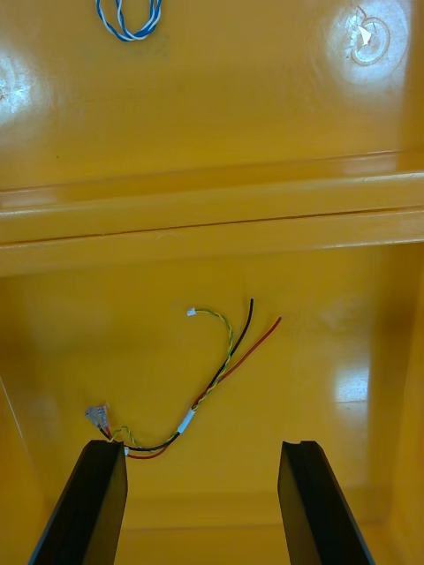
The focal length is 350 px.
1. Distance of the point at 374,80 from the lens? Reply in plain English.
The point at 374,80 sits about 18.6 centimeters away.
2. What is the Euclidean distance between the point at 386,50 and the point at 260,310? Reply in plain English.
roughly 16.2 centimeters
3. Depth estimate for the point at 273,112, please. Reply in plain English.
The camera is 19.3 centimeters from the point at 273,112.
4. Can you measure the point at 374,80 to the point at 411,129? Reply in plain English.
That's roughly 3.5 centimeters.
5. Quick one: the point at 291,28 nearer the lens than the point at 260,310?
yep
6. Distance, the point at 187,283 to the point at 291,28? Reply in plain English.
Around 15.3 centimeters.
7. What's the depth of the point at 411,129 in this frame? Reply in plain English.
19.5 centimeters, roughly.
